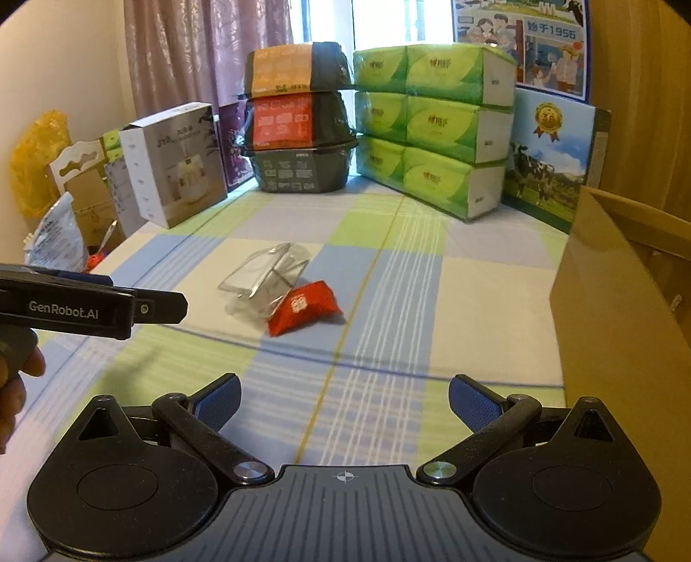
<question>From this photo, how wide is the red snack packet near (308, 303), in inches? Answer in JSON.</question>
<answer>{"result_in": 1.3}</answer>
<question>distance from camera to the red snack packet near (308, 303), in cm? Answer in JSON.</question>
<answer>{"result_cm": 28.2}</answer>
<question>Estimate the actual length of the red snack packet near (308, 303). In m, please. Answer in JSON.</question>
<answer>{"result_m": 0.060}</answer>
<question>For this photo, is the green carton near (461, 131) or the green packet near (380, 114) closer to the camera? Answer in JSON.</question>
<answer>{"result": "green carton"}</answer>
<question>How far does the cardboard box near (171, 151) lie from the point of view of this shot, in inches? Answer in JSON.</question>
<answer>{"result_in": 16.4}</answer>
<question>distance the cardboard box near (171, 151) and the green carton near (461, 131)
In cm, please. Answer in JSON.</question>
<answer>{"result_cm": 42.3}</answer>
